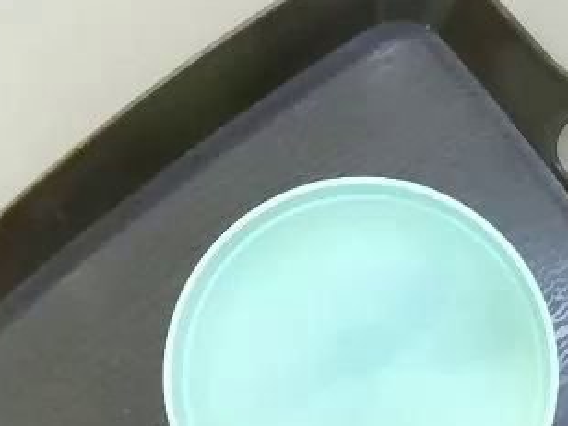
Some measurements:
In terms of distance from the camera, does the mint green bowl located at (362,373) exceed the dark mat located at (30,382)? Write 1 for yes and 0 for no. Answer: 0
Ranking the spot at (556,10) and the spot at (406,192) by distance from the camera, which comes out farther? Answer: spot at (556,10)
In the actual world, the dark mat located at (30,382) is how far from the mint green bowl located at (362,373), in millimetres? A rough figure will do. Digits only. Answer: 151
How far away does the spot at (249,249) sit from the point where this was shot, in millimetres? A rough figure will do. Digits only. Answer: 200
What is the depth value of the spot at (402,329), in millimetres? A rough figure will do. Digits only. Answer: 190
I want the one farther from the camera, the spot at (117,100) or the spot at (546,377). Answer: spot at (117,100)
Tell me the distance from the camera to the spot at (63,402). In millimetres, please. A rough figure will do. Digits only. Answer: 257
